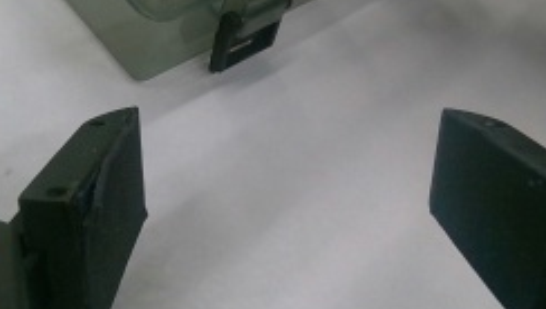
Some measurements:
> Depth to the point at (191, 153), please.
A. 29.0 centimeters
B. 57.3 centimeters
C. 7.4 centimeters
D. 14.7 centimeters
D.
> Which is nearer to us in this shot, the point at (390, 292) or the point at (180, 7)?
A. the point at (180, 7)
B. the point at (390, 292)
A.
> How much distance separates the camera from the point at (399, 175)?
A. 9.6 centimeters
B. 17.2 centimeters
C. 31.0 centimeters
B.
> Is the point at (182, 115) less than 10 centimeters out from the lens?
A. No
B. Yes
A.
> Give the 3D distance separating the point at (182, 115) and the point at (399, 175).
A. 12.0 centimeters
B. 7.8 centimeters
B.
> Find the distance between the point at (191, 153) and the point at (180, 7).
A. 4.4 centimeters
B. 0.9 centimeters
C. 2.0 centimeters
A.
